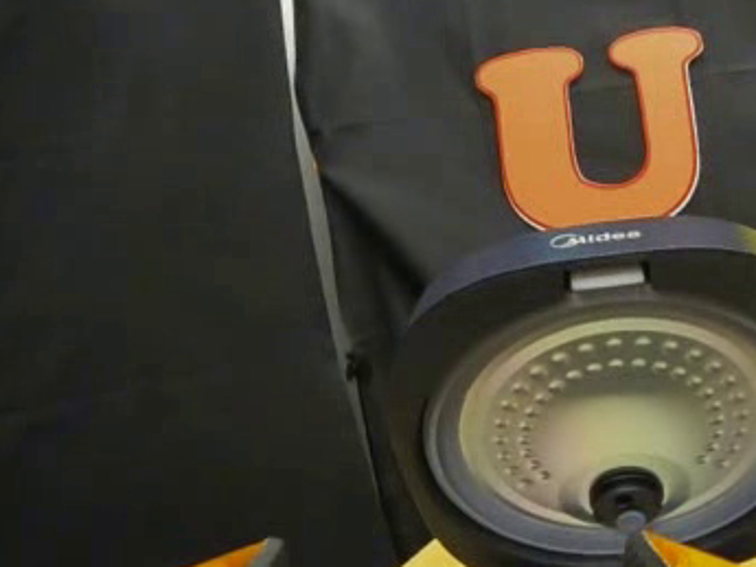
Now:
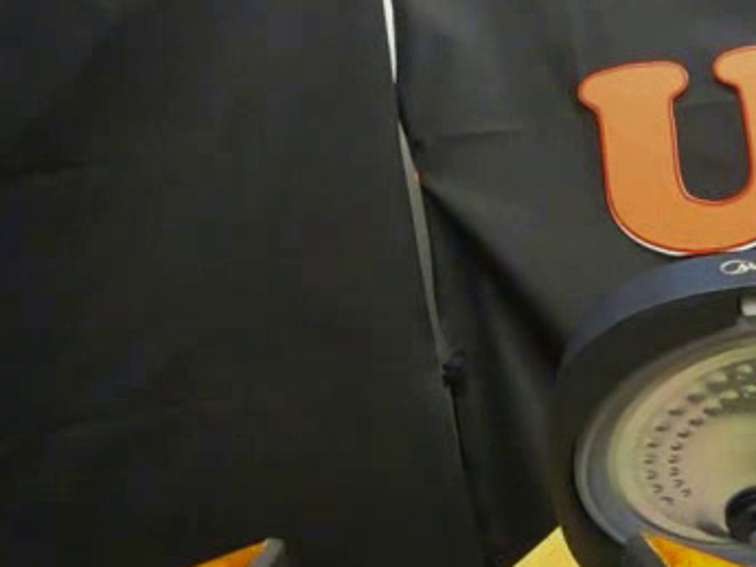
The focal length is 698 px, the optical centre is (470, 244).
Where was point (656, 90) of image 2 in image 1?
[552, 75]
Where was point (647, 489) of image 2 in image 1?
[503, 471]
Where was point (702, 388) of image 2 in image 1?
[544, 367]
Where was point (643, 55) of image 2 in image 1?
[539, 41]
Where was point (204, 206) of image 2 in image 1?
[102, 200]
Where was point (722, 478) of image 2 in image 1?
[581, 460]
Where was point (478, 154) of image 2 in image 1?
[375, 142]
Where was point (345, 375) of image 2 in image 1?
[248, 366]
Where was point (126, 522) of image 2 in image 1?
[38, 517]
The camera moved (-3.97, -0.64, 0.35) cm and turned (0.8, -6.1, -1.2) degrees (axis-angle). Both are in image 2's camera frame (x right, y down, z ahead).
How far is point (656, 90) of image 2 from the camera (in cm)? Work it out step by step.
In image 1: (552, 75)
Lens distortion: too large to triangulate
Estimated depth ≈ 88.3 cm
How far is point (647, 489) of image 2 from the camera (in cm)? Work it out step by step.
In image 1: (503, 471)
Lens distortion: too large to triangulate
Estimated depth ≈ 32.5 cm
